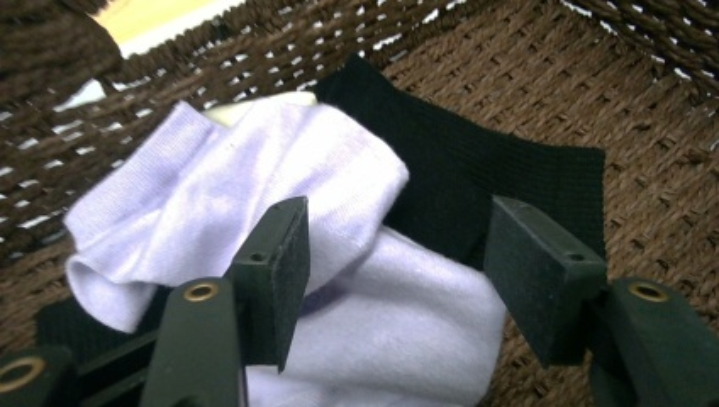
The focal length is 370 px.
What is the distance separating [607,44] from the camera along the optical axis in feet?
0.660

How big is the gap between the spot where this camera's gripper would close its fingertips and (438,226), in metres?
0.030

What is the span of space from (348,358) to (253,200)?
0.215 feet

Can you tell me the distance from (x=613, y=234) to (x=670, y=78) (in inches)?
3.78

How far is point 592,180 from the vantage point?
157 mm

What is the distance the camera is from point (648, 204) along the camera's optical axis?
6.41 inches

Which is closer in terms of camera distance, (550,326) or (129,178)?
(550,326)

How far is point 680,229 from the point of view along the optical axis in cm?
15.7

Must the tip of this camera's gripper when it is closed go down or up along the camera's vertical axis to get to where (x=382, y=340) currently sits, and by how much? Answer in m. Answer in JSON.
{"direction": "down", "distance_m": 0.035}

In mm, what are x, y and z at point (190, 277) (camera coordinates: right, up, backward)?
(-60, -26, -131)

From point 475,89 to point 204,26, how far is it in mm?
136

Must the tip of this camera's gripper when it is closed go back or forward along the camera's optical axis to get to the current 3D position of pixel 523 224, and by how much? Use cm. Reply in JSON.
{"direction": "back", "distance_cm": 3.0}

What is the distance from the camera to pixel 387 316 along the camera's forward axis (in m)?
0.117

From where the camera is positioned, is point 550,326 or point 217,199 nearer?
point 550,326

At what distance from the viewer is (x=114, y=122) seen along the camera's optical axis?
0.500 ft

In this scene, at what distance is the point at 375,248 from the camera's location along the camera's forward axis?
11.5cm

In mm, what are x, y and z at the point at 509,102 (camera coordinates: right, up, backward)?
(78, 53, -192)

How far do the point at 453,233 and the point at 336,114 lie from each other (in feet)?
0.197

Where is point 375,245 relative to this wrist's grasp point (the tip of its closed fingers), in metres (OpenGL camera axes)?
(-0.005, -0.006, -0.002)

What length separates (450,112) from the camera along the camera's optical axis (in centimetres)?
16.4

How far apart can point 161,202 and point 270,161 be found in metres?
0.050

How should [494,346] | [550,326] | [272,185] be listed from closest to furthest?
[550,326], [494,346], [272,185]

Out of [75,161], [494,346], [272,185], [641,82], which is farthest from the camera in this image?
[641,82]

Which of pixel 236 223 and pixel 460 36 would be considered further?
pixel 460 36

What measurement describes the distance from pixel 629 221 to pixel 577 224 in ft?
0.100

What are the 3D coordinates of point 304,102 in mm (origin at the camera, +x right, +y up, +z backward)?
(-26, 47, -170)

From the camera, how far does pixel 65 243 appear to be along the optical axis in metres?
0.173
